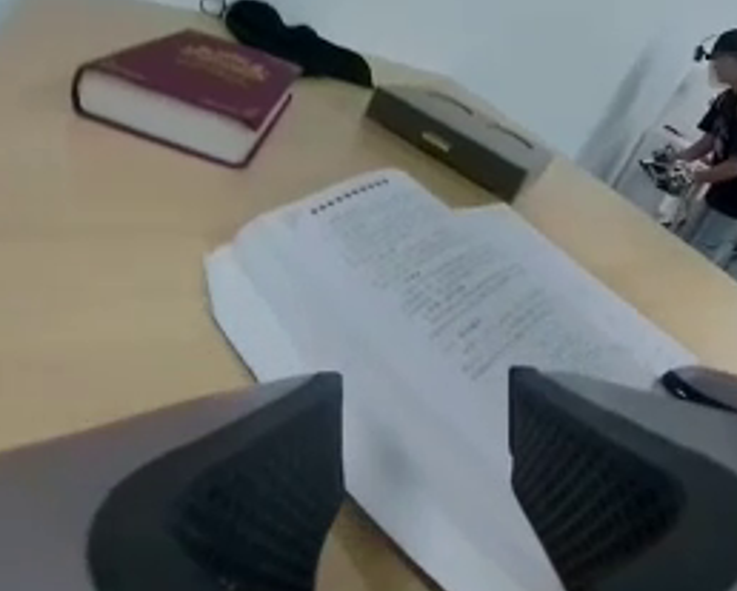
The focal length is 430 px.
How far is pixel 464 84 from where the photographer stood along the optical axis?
1147mm

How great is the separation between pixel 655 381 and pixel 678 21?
7.015 ft

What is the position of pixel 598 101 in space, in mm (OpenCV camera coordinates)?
(995, -797, 1559)

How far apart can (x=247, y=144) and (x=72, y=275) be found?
6.69 inches

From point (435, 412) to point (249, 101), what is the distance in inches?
11.36

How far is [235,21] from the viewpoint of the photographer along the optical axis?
66.6 cm

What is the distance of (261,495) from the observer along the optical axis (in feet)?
0.266

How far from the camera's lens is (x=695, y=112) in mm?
1853

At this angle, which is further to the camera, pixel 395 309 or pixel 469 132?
pixel 469 132

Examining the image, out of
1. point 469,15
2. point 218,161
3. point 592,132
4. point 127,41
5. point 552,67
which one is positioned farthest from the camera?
point 592,132

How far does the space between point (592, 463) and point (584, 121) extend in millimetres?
1939

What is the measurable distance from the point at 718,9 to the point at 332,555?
2.849 m

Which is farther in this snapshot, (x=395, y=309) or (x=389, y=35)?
(x=389, y=35)

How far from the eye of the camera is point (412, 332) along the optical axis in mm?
225

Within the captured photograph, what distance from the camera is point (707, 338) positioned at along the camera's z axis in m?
0.414

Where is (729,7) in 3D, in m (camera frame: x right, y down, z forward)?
(2.104, -1.536, 1.593)

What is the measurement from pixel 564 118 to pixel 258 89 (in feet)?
5.084

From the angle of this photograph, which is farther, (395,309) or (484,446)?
(395,309)

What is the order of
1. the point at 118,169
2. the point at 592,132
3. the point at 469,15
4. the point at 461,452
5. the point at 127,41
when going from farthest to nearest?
1. the point at 592,132
2. the point at 469,15
3. the point at 127,41
4. the point at 118,169
5. the point at 461,452

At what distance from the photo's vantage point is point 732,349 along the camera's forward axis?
1.363 feet

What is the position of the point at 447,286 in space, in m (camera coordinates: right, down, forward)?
(0.044, -0.004, 0.246)

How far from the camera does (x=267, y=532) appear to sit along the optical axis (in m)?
0.083

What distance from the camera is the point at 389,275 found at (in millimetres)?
245
